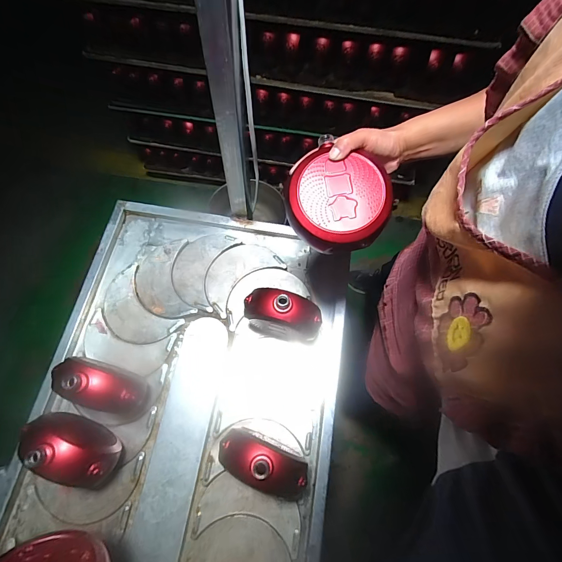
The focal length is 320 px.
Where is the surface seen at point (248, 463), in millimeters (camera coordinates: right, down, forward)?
(-47, 263, 461)

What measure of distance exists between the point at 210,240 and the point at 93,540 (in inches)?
20.88

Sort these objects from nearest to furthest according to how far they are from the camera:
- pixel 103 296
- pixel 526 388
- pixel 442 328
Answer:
pixel 526 388, pixel 442 328, pixel 103 296

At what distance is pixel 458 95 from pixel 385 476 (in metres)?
1.322

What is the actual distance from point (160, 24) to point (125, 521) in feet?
3.990

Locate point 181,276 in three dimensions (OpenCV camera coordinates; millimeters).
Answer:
(-214, -9, 689)

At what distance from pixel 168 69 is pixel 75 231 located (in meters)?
0.816

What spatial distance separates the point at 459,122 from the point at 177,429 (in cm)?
65.1

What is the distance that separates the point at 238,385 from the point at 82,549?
1.029 ft

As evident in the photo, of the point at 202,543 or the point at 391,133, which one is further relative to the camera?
the point at 202,543

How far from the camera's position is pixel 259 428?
0.596 metres

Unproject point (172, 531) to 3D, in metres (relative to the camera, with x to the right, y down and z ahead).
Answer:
(-0.176, 0.407, 0.520)

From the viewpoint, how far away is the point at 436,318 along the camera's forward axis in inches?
11.77

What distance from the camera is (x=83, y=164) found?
1.444m

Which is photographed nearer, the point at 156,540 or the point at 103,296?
the point at 156,540

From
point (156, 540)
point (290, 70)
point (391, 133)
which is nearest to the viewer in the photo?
point (391, 133)

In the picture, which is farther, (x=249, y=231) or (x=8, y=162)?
(x=8, y=162)

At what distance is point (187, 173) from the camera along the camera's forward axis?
150.7 centimetres

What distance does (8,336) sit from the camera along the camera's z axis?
1224 mm

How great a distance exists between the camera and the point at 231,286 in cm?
68.9

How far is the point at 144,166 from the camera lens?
150.8cm

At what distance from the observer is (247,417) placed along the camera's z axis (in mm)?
605

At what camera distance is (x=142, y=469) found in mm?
565
